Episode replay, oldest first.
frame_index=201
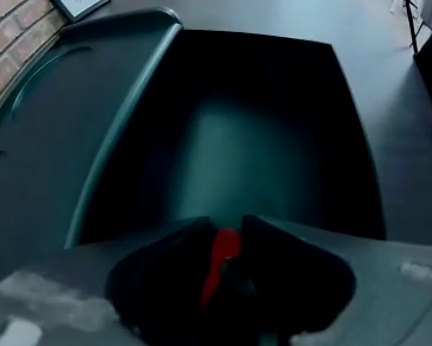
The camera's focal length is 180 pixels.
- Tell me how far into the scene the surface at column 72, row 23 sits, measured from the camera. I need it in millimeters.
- Approximately 278 mm
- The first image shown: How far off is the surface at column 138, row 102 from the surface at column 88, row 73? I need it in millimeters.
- Approximately 53 mm
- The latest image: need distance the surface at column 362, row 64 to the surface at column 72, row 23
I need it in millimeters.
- Approximately 626 mm
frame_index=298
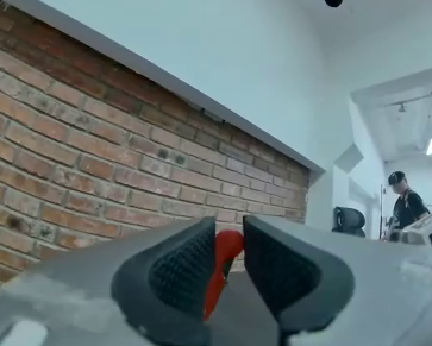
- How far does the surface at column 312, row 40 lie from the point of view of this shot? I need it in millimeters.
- Approximately 1169 mm
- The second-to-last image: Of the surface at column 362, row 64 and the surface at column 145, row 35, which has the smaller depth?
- The surface at column 145, row 35
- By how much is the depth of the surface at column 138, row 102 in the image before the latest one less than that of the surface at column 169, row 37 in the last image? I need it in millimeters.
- 383 mm
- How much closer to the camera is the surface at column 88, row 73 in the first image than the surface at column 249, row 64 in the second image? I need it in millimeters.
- 604 mm
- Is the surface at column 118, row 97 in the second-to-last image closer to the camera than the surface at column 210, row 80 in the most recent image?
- Yes
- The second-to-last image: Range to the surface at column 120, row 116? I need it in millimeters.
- Approximately 81 mm
